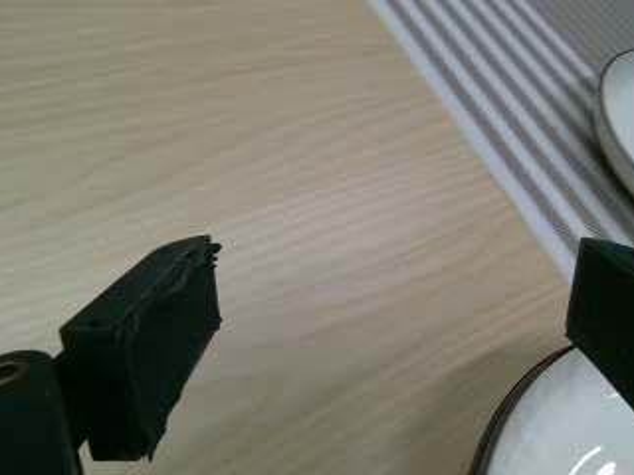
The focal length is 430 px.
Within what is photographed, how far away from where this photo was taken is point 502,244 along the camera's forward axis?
0.225m

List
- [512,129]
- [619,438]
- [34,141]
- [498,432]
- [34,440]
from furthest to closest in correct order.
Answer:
[512,129] → [34,141] → [619,438] → [498,432] → [34,440]

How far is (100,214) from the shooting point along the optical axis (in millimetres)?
204

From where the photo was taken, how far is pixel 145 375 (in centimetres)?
6.9

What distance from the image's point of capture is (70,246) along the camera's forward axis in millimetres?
195

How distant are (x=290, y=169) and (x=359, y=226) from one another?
0.049 metres

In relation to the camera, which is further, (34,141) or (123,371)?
(34,141)

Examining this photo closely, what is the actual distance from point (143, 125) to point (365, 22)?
176mm

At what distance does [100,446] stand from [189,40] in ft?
0.849

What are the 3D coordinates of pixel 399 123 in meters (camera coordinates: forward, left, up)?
(0.261, -0.051, 0.070)

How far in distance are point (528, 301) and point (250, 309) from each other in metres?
0.136

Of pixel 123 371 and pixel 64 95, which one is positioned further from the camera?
pixel 64 95

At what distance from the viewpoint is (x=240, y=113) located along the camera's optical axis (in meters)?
0.247

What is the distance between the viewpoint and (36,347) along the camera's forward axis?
0.173 m

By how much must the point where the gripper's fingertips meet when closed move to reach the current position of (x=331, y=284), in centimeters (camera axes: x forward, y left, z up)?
(8.8, 1.2, -1.4)

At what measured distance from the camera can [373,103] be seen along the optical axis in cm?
26.7

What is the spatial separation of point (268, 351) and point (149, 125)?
0.137 metres

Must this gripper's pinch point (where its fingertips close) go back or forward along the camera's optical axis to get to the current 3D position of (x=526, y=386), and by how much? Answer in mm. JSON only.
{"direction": "forward", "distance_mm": 36}

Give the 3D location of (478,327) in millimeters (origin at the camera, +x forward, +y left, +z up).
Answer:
(198, -77, -43)

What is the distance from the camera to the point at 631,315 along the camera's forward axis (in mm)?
73

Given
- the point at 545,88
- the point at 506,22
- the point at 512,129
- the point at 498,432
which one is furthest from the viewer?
the point at 506,22

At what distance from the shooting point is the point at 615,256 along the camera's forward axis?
77 mm

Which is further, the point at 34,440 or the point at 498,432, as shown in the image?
the point at 498,432

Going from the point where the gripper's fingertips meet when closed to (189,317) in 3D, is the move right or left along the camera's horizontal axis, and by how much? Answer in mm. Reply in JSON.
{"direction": "left", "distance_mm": 44}

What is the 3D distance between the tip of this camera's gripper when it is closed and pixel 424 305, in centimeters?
9.7

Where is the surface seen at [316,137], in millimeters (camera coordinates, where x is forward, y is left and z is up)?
(246, 0, 57)

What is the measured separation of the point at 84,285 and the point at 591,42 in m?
0.409
